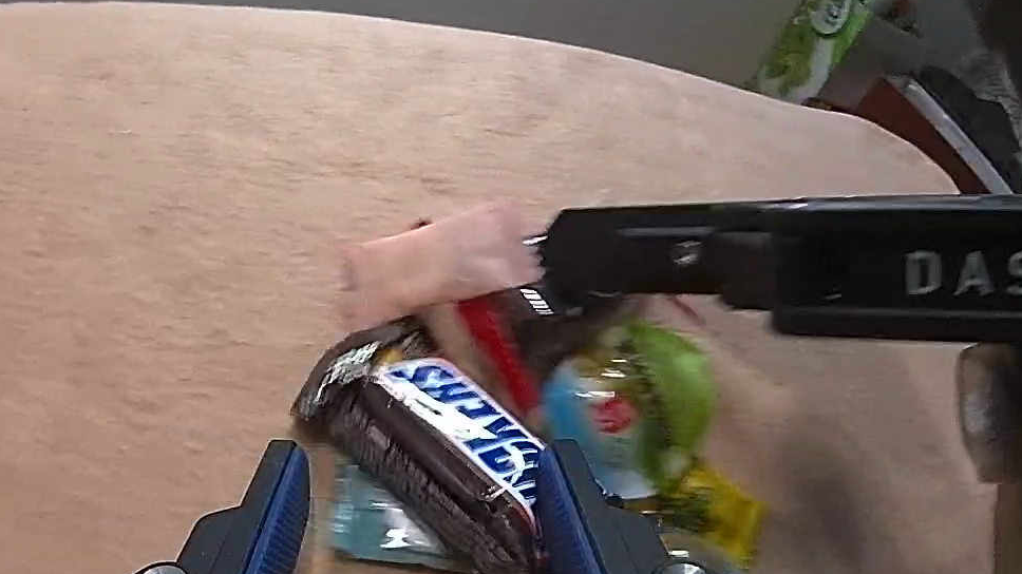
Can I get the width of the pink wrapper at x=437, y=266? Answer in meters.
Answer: 0.021 meters
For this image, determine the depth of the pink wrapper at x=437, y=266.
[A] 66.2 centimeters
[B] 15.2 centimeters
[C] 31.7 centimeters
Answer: B
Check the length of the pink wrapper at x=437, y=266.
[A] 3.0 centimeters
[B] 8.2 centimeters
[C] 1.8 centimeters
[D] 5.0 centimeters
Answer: D
